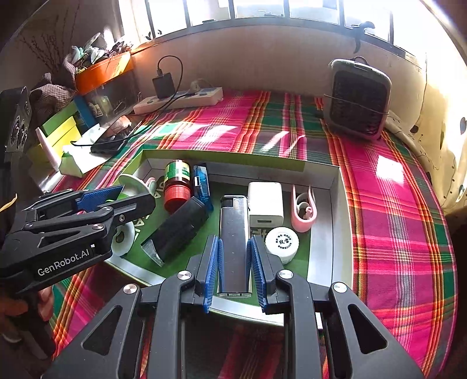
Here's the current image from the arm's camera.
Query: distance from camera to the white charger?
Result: Around 15.4 centimetres.
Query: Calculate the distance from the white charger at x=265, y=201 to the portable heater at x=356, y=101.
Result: Around 23.4 centimetres.
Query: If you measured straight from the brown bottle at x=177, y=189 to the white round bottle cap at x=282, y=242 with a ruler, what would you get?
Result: Around 10.5 centimetres.
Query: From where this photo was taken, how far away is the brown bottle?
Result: Around 16.5 centimetres.
